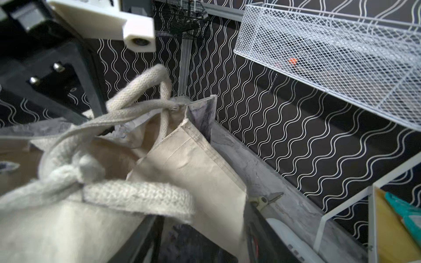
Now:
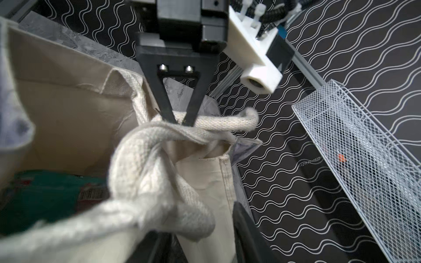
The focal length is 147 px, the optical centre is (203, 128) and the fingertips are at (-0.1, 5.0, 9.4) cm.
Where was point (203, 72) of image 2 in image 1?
[72, 61]
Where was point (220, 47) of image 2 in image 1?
[54, 27]
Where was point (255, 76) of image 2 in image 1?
[126, 35]
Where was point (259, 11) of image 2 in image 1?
out of view
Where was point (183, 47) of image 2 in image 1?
[38, 53]
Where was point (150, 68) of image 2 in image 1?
[24, 89]
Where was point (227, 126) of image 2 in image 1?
[132, 91]
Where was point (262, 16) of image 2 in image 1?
out of view
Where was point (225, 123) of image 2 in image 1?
[129, 89]
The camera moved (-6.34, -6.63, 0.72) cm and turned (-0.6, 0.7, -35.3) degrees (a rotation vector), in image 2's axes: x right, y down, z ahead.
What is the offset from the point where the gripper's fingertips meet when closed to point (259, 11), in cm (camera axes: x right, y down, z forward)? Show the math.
In image 1: out of view, so can't triangulate
Depth ≈ 13.2 cm
Right of the camera ≈ 5.1 cm
Down from the camera ≈ -9.8 cm
From the fingertips = (right, down, depth) - fingertips = (5.1, -9.8, 13.2) - (-0.1, 5.0, 9.4) = (5.2, -14.8, 3.8) cm
Would closing now pinch that exact spot? no
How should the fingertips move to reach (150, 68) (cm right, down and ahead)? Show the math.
In image 1: (24, 89)
Lens distortion: small
Without the rotation = (24, 89) rotated by (0.6, -0.7, 35.3) degrees = (76, -12)
Shift in y = -12 - 68 = -80 px
Pixels from centre = -12 - 128 = -140 px
Depth = (focal length × move down - pixels from centre × move ahead) / shift = (147 × (-6.63) - (-140) × 0.72) / (-80) = (-974.61 - (-100.8)) / (-80) = -873.81 / (-80) = 10.9 cm
Right of the camera ≈ -4.0 cm
Down from the camera ≈ -4.1 cm
From the fingertips = (right, down, depth) - fingertips = (-4.0, -4.1, 10.9) - (-0.1, 5.0, 9.4) = (-3.9, -9.1, 1.5) cm
Would closing now pinch that exact spot? no
